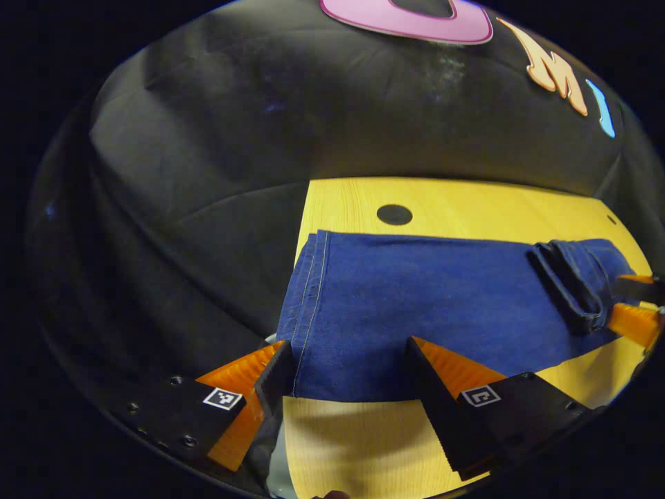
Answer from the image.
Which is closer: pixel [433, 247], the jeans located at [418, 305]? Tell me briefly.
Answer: The jeans located at [418, 305], by the look of it.
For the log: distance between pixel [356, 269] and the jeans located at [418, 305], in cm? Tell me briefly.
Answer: Straight line: 8.1 centimetres.
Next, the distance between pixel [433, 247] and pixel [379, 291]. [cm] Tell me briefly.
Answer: Roughly 10.4 centimetres in a straight line.
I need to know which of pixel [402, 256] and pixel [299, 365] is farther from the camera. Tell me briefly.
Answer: Pixel [402, 256] is deeper.
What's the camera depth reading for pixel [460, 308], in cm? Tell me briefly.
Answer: It's about 19.6 centimetres away.
